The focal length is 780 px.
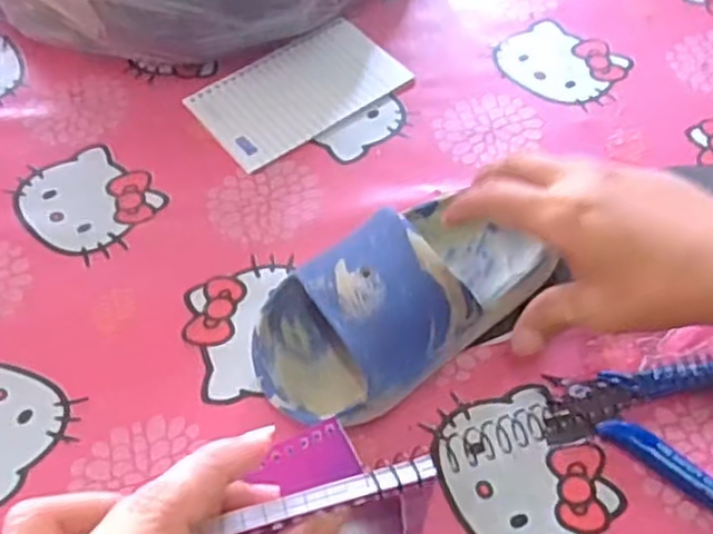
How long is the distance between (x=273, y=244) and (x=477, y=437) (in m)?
0.16

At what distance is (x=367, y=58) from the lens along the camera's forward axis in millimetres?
526

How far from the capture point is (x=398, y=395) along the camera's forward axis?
36.5 centimetres

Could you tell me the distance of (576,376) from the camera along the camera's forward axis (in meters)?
0.39

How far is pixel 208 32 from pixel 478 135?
0.18m

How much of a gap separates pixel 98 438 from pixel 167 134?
7.98 inches

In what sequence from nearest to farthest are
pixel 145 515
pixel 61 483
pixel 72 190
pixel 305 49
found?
pixel 145 515 → pixel 61 483 → pixel 72 190 → pixel 305 49

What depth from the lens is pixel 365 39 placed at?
0.54m

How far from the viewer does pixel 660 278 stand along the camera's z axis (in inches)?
12.13

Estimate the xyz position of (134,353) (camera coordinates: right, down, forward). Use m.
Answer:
(-0.116, 0.045, 0.407)

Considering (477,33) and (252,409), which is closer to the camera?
(252,409)

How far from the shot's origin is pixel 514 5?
56.0 centimetres

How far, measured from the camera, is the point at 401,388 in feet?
1.20

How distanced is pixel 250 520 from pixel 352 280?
0.16 m

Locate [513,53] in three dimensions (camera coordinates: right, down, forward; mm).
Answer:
(107, -146, 531)

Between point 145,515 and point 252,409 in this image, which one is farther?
point 252,409

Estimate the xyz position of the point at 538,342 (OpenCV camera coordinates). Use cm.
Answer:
(8.6, 3.6, 36.8)

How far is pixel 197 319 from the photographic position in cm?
41.7

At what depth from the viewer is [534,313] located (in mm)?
364

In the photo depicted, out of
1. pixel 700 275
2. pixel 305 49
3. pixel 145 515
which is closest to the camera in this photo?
pixel 145 515

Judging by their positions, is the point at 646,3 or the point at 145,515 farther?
the point at 646,3

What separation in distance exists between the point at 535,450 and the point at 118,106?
34.2cm

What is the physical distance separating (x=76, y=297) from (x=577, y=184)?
27.2 centimetres
